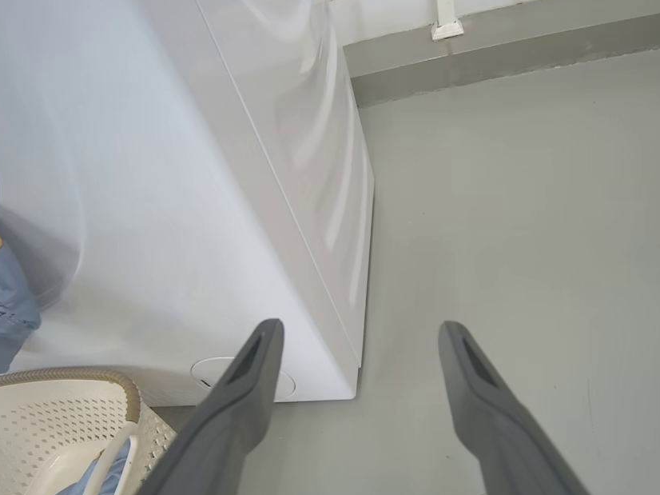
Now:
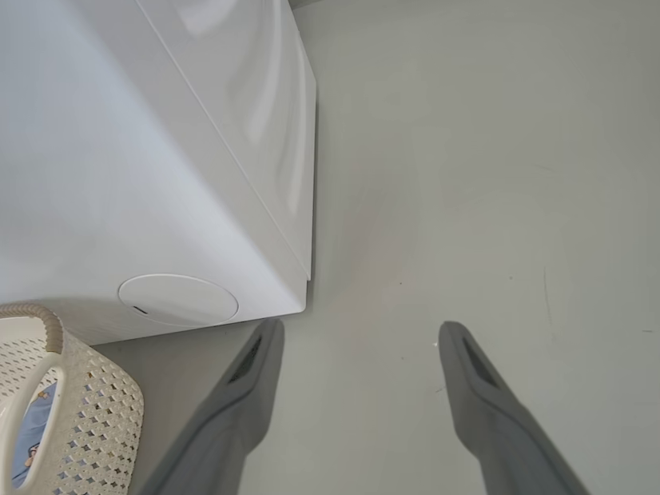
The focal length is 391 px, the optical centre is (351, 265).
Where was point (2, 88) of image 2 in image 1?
[152, 215]
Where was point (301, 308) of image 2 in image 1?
[352, 395]
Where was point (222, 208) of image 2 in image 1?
[302, 312]
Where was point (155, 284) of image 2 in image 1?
[225, 364]
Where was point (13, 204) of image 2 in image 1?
[127, 293]
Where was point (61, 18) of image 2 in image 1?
[215, 177]
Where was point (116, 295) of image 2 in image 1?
[187, 369]
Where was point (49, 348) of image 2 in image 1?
[128, 417]
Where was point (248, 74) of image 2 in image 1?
[327, 188]
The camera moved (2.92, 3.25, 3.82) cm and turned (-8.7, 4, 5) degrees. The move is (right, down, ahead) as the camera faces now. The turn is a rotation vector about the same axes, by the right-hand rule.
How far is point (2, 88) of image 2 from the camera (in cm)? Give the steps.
Same point in image 1: (152, 215)
Lens distortion: too large to triangulate
Depth ~ 17.7 cm
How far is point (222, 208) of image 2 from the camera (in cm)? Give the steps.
Same point in image 1: (302, 312)
Lens distortion: small
Without the rotation = (302, 312) rotated by (8.7, -4, -5) degrees = (276, 258)
Parallax in x = 276 - 222 = 54 px
Pixels from centre = 276 - 351 = -75 px
Depth = (focal length * move right - pixels from centre * move ahead) / parallax = (391 * 2.92 - (-75) * 3.82) / 54 = (1141.72 - (-286.5)) / 54 = 1428.22 / 54 = 26.4 cm
